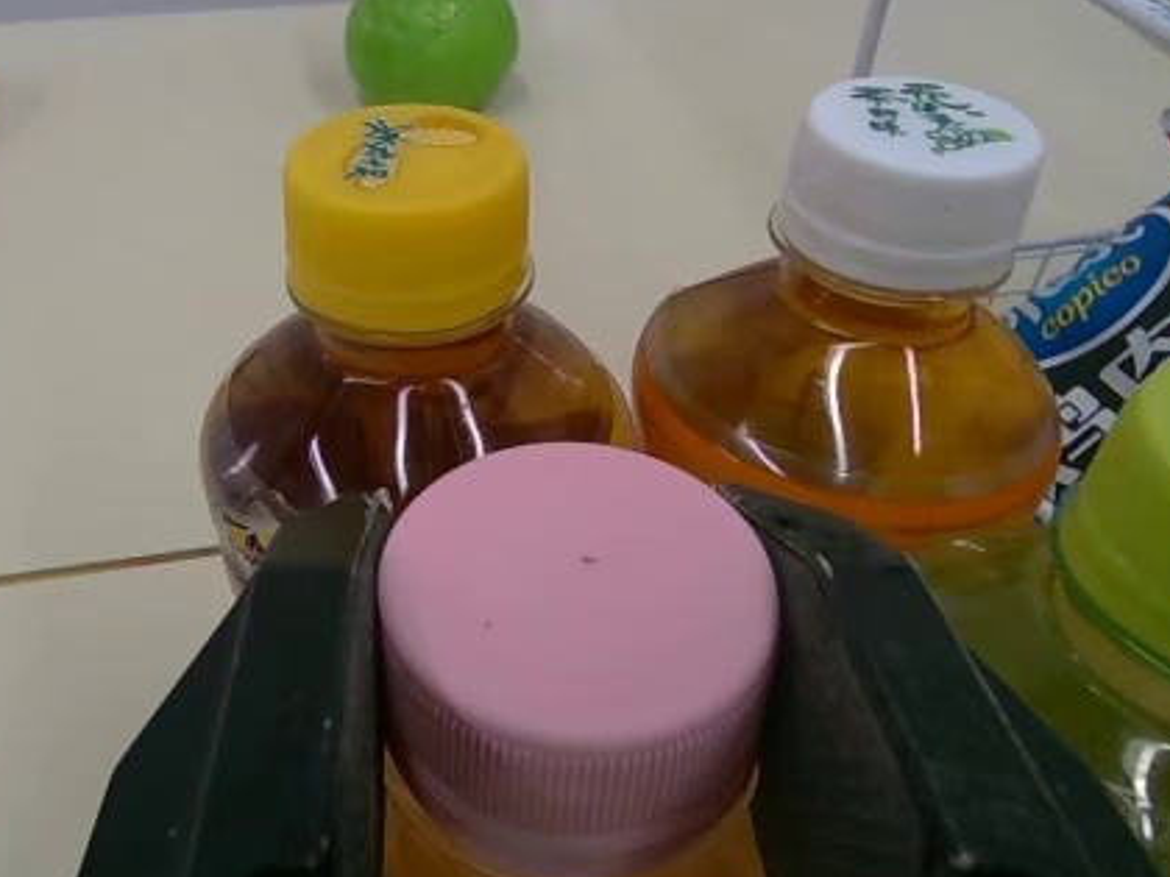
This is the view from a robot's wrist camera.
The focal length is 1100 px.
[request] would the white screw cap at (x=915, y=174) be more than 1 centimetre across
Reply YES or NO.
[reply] YES
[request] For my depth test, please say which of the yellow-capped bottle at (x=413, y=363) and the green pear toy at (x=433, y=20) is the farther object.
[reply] The green pear toy
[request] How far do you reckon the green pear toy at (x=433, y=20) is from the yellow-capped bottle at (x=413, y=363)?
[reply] About 34.4 centimetres
